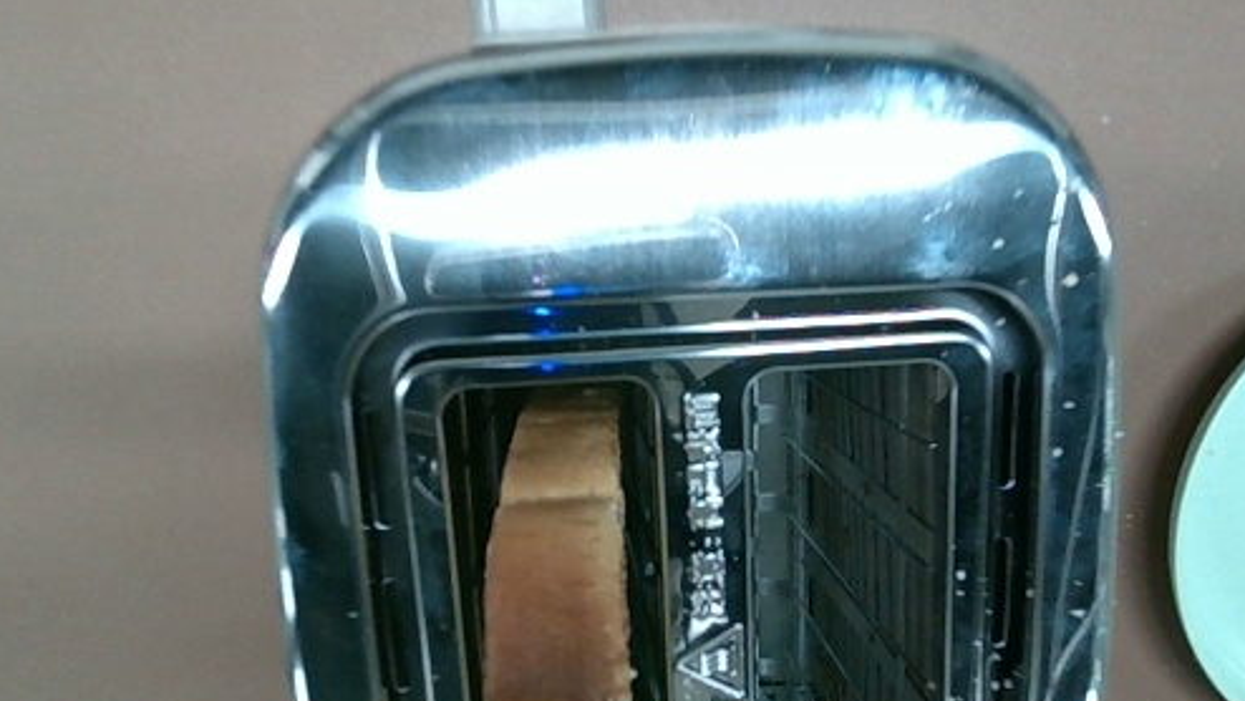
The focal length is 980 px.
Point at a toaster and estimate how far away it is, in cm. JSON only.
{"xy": [820, 250], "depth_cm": 15.8}
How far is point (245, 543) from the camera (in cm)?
35.4
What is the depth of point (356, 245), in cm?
15.5
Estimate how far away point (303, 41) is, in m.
0.318
